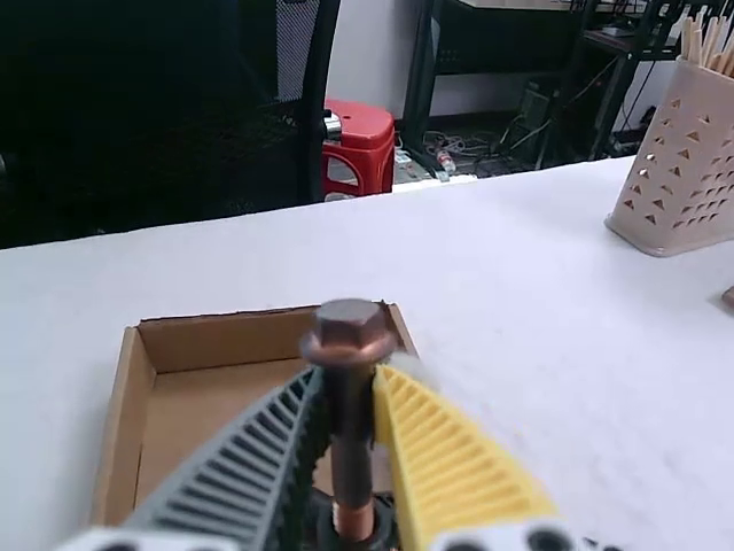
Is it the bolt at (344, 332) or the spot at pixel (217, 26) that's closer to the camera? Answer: bolt at (344, 332)
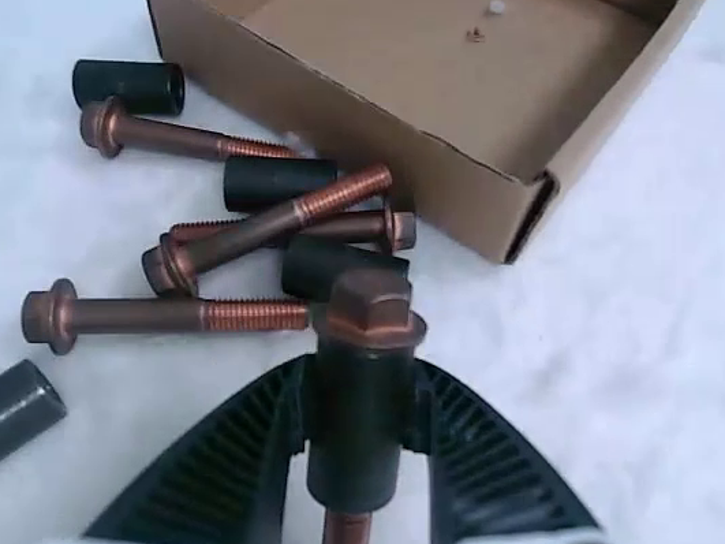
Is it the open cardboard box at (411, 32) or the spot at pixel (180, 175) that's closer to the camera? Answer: spot at pixel (180, 175)
